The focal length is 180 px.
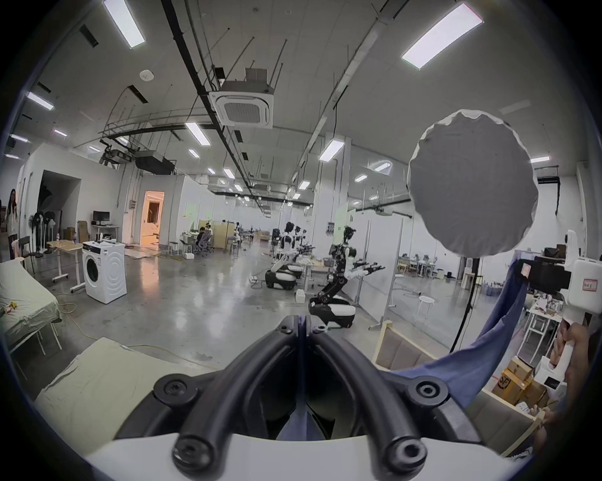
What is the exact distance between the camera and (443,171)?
73.8cm

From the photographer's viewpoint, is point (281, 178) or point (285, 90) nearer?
point (285, 90)

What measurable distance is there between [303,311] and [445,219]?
267.5 cm

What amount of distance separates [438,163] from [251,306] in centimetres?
313.5

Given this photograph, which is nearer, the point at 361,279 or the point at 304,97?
the point at 361,279

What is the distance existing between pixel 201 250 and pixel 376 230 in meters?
5.943

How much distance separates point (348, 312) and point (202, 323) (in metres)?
2.093

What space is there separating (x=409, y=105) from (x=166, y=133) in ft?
26.062

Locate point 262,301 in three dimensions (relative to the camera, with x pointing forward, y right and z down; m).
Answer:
(3.209, -0.727, 1.136)

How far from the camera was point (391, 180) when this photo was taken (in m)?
7.217

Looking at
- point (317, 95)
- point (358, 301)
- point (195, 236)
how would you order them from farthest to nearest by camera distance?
1. point (195, 236)
2. point (317, 95)
3. point (358, 301)

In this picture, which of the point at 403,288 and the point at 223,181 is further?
the point at 223,181

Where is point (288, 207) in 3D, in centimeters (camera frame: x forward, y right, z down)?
(724.2, -52.0, -138.5)

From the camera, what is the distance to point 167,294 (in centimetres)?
254.2

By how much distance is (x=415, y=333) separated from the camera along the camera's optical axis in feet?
7.515

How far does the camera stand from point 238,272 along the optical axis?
15.886ft

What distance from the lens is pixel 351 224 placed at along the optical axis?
4.134 m

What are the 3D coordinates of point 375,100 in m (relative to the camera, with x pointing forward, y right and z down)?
(3.536, 1.998, -3.804)

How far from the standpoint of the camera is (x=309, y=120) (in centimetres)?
506.9

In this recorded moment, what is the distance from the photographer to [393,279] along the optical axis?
2.456 m

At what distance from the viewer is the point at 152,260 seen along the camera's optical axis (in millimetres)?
4145

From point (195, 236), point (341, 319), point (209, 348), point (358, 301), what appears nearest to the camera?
point (209, 348)

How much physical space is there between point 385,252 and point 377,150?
5558 mm
